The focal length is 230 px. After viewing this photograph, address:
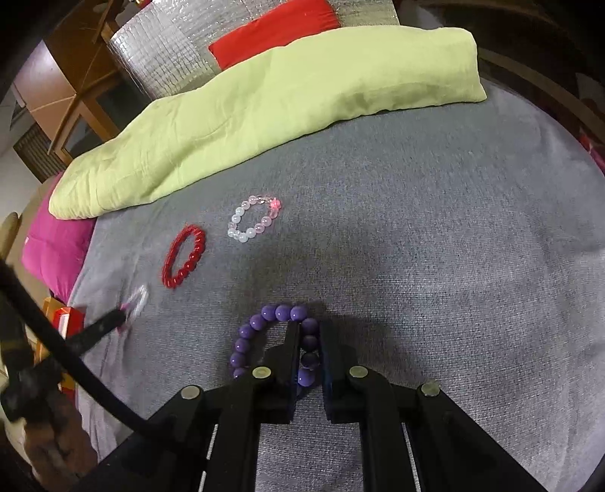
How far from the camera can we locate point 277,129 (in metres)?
0.227

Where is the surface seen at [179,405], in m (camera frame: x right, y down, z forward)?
(-0.039, 0.043, 0.054)

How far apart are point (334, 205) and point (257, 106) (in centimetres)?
18.3

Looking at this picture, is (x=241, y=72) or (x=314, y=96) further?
(x=241, y=72)

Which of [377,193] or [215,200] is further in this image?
[215,200]

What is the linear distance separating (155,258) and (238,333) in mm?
161

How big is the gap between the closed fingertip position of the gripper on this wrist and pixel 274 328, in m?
0.020

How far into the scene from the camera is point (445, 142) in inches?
6.36

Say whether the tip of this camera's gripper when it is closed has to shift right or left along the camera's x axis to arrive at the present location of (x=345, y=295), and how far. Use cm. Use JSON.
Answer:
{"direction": "right", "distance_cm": 2.1}

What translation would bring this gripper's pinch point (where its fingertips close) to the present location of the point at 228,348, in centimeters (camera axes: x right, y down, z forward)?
(-5.0, 1.6, 0.6)

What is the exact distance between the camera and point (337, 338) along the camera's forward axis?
9.7 centimetres

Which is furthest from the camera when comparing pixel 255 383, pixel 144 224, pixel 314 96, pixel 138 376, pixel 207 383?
pixel 144 224

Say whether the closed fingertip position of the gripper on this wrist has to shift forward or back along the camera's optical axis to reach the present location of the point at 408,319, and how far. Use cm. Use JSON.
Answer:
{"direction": "back", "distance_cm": 2.0}

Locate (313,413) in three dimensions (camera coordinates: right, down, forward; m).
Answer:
(0.004, 0.074, 0.100)

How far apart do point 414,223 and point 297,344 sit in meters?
0.103

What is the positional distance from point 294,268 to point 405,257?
0.227 ft

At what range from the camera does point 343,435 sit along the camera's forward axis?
90mm

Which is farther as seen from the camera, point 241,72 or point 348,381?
point 241,72

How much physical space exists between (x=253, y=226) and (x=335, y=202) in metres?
0.068

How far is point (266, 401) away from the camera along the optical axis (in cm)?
6.5

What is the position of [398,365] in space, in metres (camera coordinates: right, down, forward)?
(0.045, 0.048, 0.100)

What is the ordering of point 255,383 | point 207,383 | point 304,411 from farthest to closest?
point 207,383 > point 304,411 > point 255,383

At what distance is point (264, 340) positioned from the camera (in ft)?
0.426

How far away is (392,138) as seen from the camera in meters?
0.184

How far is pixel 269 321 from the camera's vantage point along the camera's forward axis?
135 millimetres

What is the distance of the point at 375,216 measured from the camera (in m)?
0.147

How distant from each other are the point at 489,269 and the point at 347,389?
0.106 m
